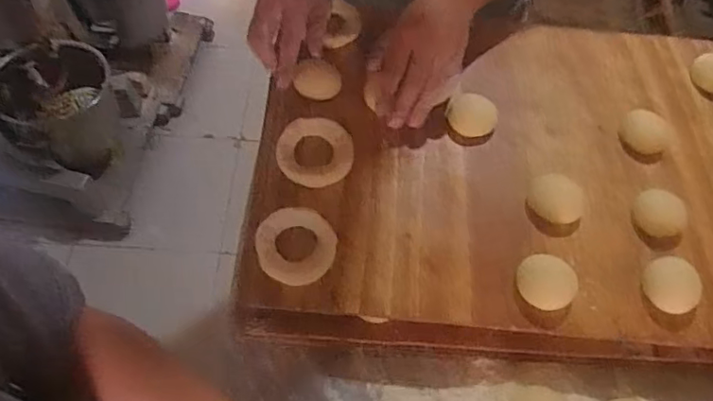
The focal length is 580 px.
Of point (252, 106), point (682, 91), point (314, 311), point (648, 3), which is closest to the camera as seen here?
point (314, 311)

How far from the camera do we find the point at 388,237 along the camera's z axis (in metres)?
0.570

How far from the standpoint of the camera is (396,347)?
0.563m

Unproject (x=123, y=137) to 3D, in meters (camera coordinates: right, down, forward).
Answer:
(-0.667, -0.180, 1.670)

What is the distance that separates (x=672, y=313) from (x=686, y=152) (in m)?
0.212

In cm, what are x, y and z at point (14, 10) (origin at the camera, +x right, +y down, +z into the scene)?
(-67.6, -37.5, 115.4)

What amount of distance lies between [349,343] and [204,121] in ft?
4.447

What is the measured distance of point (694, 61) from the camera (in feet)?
2.396

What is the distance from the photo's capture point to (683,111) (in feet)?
2.344

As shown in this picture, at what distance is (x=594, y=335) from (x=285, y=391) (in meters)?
0.294

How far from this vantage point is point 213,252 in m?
1.658

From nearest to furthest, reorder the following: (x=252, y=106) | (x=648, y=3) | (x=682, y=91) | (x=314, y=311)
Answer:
(x=314, y=311), (x=682, y=91), (x=252, y=106), (x=648, y=3)

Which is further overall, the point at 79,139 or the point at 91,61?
the point at 79,139

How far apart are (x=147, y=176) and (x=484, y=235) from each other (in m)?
1.316

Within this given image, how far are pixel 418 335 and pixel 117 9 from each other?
4.576 feet

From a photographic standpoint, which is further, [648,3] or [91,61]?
[648,3]

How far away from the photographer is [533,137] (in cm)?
65.2

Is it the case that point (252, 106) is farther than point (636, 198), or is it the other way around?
point (252, 106)

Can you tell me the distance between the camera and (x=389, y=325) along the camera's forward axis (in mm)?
552

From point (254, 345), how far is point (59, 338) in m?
0.186

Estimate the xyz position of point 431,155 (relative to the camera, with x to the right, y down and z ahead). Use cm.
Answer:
(8.0, -4.8, 62.3)

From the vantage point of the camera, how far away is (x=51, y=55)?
1.417m

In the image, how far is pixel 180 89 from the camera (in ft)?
5.747
